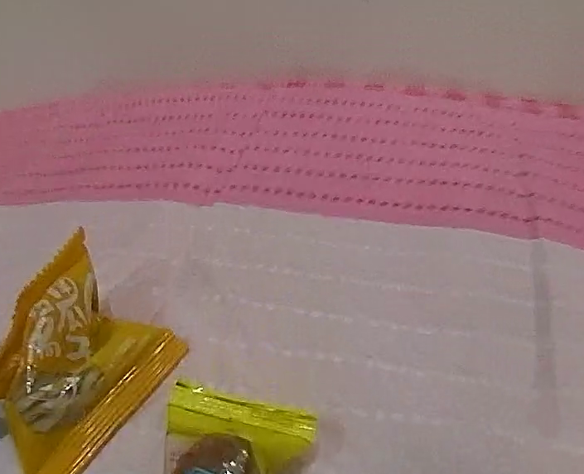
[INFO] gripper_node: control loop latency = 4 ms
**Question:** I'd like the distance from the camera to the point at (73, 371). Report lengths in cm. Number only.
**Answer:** 14.0

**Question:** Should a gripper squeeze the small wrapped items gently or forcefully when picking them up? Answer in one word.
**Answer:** Gently

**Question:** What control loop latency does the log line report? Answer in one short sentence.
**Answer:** The control loop latency is 4 ms.

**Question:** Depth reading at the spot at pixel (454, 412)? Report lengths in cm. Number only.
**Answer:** 14.1

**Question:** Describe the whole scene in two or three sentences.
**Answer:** A pale cloth with faint stitched-looking lines covers the lower part of the view, bordered by a pink band with rows of darker marks. Two shiny packets lie near the bottom left, one golden yellow with pale lettering and the other a brighter yellow-green with a see-through part showing something brown. Above the pink band is a plain greyish area.

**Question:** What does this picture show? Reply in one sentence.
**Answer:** It shows two shiny wrapped packets, which look like sweets or snacks, on a white cloth with a pink band.

